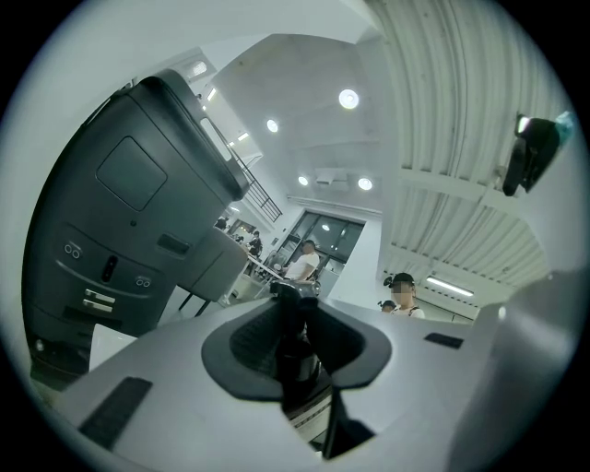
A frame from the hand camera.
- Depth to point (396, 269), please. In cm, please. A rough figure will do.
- 328 cm.
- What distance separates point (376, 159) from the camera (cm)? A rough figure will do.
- 353 cm.
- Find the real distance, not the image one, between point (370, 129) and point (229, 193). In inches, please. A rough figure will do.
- 168 in.
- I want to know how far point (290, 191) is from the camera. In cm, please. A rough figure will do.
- 697 cm.
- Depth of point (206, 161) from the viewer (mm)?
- 337 mm.
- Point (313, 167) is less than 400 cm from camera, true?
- No.
